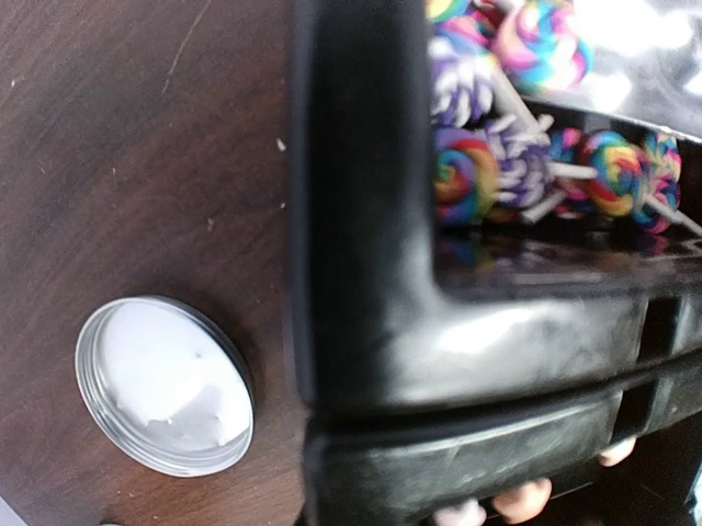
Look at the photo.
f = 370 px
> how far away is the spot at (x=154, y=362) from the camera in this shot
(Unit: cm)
~14.2 cm
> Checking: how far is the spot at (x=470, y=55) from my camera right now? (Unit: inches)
~3.0 in
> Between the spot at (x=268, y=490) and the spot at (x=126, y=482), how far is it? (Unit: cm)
~8.8 cm
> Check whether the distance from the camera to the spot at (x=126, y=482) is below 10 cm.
No
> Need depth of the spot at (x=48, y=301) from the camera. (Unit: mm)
~134 mm
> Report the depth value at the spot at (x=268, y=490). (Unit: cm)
~15.7 cm
